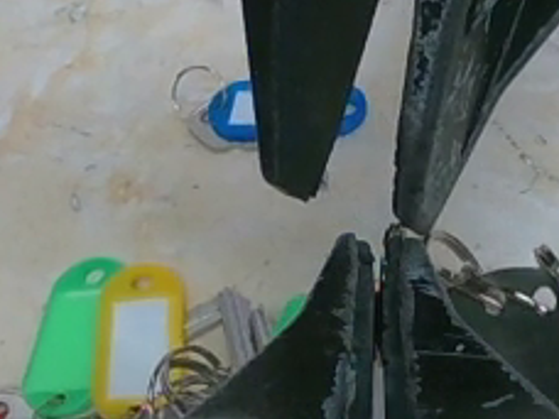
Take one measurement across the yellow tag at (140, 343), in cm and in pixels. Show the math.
Actual size: about 2.1 cm
Edges: (98, 340), (177, 346)
Size in pixels = sqrt((177 - 98)^2 + (346 - 340)^2) = 79 px
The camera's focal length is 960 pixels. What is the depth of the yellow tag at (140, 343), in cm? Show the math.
Distance = focal length * actual size / size in pixels = 960 * 2.1 / 79 = 25.5 cm
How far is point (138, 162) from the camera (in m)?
0.29
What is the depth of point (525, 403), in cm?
8.5
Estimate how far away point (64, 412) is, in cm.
23.6
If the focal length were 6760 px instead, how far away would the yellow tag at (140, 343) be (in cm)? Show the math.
Distance = focal length * actual size / size in pixels = 6760 * 2.1 / 79 = 179.7 cm
